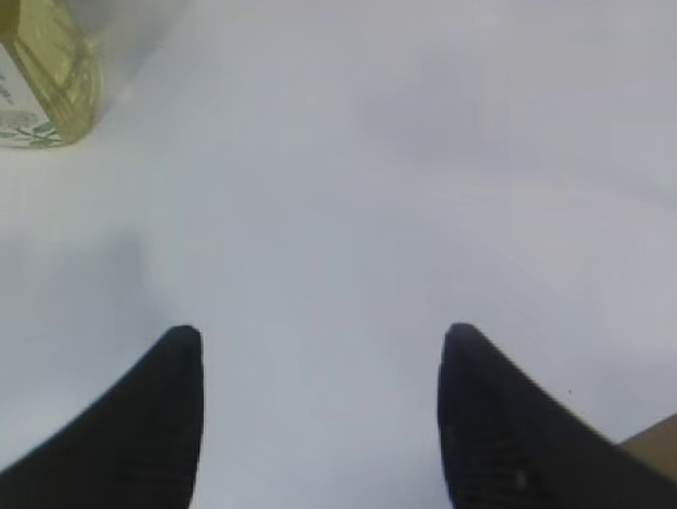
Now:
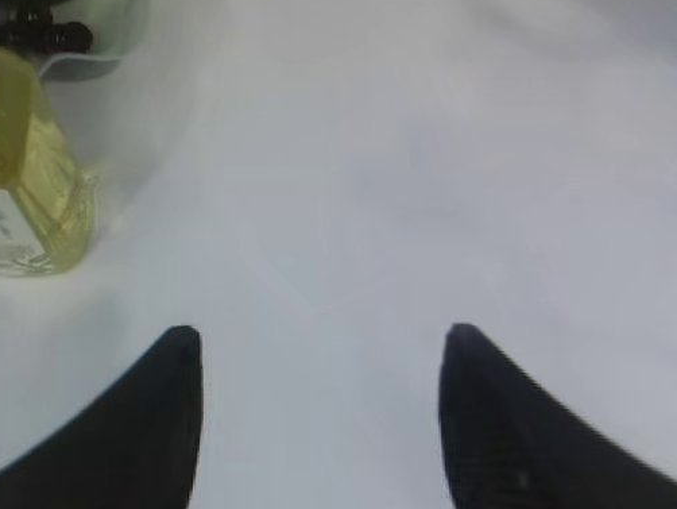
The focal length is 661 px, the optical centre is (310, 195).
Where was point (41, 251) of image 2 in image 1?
[45, 120]
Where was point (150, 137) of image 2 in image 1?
[157, 3]
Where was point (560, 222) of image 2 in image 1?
[591, 106]
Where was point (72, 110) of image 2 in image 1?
out of view
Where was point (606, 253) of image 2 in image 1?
[636, 140]
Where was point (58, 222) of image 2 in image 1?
[61, 88]
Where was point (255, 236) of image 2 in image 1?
[269, 114]
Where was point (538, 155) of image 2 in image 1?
[573, 34]
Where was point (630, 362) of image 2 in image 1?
[651, 251]
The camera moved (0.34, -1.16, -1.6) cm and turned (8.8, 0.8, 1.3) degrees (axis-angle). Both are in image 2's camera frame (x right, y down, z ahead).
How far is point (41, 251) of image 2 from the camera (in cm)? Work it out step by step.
Match in image 1: (45, 120)
Lens distortion: small
Corrected for the turn = (45, 120) rotated by (-8.8, -0.8, -1.3) degrees = (35, 228)
Shift in y = 228 − 251 = -23 px
Pixels from centre = 228 − 195 = 33 px
Depth = (focal length × move down − pixels from centre × move ahead) ÷ shift = (661 × (-1.16) − 33 × (-1.6)) ÷ (-23) = (-766.76 − (-52.8)) ÷ (-23) = -713.96 ÷ (-23) = 31.0 cm
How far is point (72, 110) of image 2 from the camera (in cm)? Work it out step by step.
Match in image 1: out of view, so can't triangulate
Depth by eye ≈ 39.2 cm
